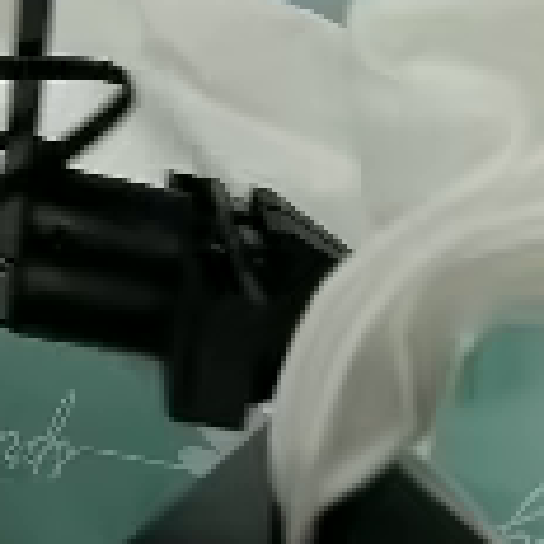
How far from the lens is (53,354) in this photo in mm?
561

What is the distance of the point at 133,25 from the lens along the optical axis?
53.5 centimetres

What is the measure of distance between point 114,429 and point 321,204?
159mm

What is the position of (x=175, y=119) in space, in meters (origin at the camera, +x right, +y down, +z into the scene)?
(-0.046, -0.074, 0.517)

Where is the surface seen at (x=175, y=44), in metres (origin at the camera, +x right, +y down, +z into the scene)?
(-0.047, -0.111, 0.522)

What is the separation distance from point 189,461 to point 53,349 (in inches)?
4.02

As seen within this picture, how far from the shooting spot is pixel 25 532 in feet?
1.831

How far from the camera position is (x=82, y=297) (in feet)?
1.250

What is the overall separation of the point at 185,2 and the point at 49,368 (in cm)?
19.9

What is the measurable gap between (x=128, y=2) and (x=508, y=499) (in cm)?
30.1

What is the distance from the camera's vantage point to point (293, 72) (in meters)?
0.493

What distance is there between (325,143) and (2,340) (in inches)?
8.50

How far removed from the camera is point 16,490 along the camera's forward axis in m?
0.563

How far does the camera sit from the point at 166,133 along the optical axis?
20.45 inches

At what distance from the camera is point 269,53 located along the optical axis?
0.499 metres

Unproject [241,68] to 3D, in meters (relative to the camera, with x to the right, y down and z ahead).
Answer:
(-0.014, -0.096, 0.505)

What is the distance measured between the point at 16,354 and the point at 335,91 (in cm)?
22.5

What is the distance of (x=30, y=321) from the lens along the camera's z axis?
15.07 inches
